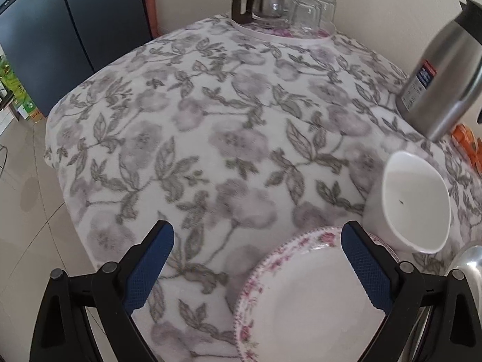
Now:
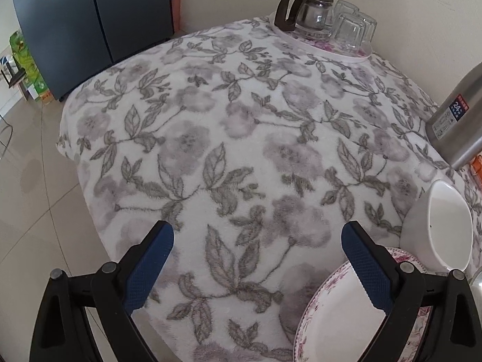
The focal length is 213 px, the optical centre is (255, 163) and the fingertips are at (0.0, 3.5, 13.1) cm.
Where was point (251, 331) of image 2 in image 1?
[200, 312]
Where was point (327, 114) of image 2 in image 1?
[276, 97]
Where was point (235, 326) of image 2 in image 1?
[184, 306]
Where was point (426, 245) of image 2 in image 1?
[383, 222]
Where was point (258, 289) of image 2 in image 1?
[203, 270]
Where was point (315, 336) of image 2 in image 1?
[262, 319]
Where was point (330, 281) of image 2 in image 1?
[270, 262]
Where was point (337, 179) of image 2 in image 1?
[285, 160]
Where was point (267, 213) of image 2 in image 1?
[210, 197]
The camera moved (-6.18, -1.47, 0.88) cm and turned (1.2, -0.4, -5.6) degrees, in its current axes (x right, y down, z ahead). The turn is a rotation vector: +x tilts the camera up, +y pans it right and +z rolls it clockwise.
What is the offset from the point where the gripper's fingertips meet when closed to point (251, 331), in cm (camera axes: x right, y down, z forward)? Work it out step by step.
Match in image 1: (200, 312)
Lens distortion: too large to triangulate
Estimated depth: about 15.0 cm
Right of the camera: about -0.4 cm
Down from the camera: about 15.3 cm
Offset = (right, down, depth) - fingertips = (-0.4, 15.3, 15.0) - (0.0, 3.5, 13.1) = (-0.4, 11.8, 1.9) cm
Between the fingers? no
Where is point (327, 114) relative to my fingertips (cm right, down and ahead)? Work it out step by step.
Match in image 1: (276, 97)
Lens distortion: too large to triangulate
Estimated depth: about 28.6 cm
Right of the camera: about 10.3 cm
Down from the camera: about -7.0 cm
Offset = (right, down, depth) - fingertips = (10.3, -7.0, 28.6) - (0.0, 3.5, 13.1) = (10.3, -10.5, 15.5) cm
Between the fingers? no
